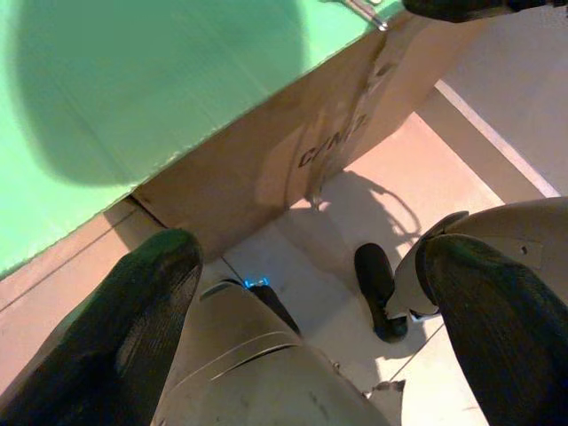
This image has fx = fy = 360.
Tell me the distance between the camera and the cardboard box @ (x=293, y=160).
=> It's 0.425 metres away.
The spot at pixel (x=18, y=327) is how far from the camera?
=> Estimated at 0.638 metres.
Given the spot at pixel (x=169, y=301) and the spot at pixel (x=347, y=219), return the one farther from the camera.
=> The more distant is the spot at pixel (x=347, y=219).
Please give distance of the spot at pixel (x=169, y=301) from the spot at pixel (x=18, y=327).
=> Straight line: 0.746 metres.
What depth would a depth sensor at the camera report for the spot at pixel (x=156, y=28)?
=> The spot at pixel (x=156, y=28) sits about 0.214 metres away.
